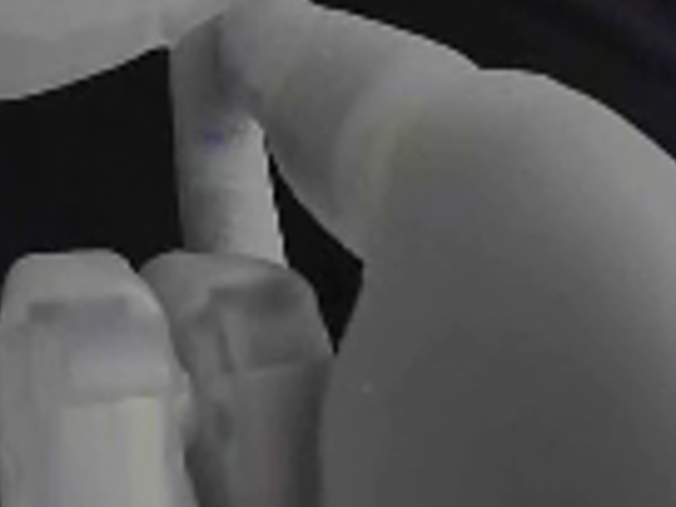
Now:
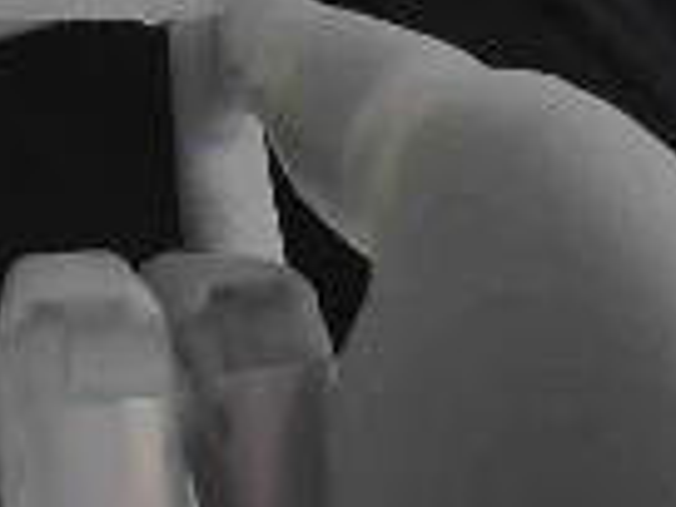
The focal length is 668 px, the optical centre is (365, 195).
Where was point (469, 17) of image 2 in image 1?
out of view
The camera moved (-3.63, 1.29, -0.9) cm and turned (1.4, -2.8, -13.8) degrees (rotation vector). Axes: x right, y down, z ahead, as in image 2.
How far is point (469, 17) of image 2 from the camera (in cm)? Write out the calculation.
In image 1: out of view, so can't triangulate
Depth by eye ≈ 85.2 cm
